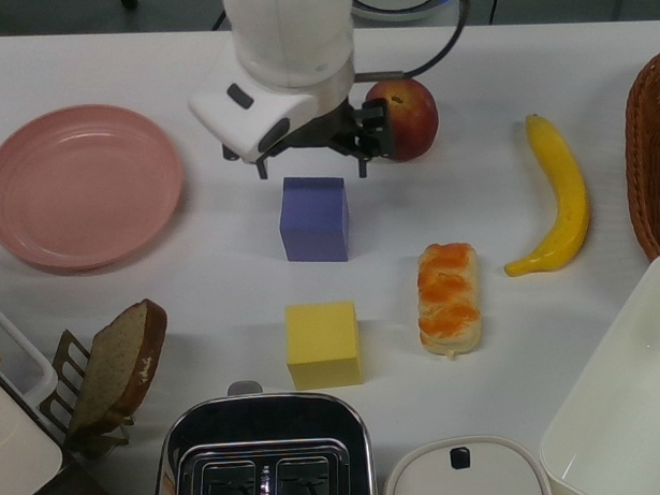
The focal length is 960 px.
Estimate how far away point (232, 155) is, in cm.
84.4
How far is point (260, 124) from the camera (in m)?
0.696
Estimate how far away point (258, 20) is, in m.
0.615
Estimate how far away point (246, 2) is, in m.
0.603
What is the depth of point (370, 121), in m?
0.823
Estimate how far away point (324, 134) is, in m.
0.780
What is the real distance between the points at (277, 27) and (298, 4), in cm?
2.5
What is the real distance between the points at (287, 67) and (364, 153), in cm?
19.4
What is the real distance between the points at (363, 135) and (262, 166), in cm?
9.7
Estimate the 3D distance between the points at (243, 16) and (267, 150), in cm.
22.0
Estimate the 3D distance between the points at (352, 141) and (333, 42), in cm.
18.3
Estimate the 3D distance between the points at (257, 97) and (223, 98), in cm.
2.5
